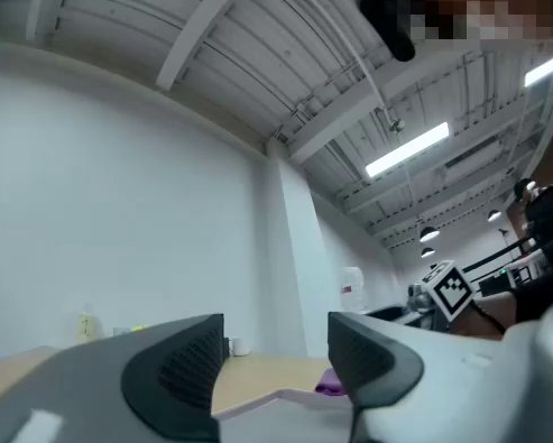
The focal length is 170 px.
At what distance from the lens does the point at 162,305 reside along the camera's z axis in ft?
2.299

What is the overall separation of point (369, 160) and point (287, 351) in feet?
9.727

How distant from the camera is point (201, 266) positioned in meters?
0.956

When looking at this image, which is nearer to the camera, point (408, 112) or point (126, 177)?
point (126, 177)

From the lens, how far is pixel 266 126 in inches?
77.45

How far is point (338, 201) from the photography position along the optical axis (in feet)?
10.928

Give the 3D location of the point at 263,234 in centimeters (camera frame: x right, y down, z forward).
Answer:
(-11.8, 11.7, 146.7)

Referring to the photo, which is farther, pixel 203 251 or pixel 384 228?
pixel 384 228

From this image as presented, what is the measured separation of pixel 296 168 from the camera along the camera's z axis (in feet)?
6.695

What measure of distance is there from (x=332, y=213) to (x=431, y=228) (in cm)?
277.1

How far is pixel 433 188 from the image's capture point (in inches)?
122.90

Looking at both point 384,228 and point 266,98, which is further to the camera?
point 384,228

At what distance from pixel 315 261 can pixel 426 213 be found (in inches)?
170.76

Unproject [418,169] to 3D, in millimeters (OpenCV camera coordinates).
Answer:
(2523, -964, 2444)

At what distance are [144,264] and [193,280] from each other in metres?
0.285

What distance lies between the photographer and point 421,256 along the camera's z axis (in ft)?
12.366

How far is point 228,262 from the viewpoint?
1101mm
